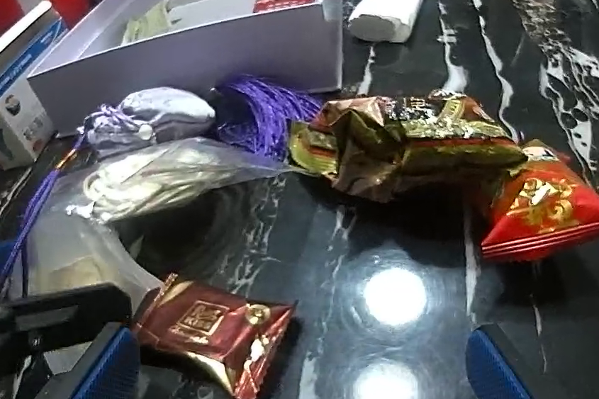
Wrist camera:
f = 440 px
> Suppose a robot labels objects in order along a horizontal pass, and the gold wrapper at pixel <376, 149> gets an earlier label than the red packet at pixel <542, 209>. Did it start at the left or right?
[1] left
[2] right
[1]
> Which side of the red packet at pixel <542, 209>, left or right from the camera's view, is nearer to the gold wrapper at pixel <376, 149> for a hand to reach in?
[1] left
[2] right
[1]
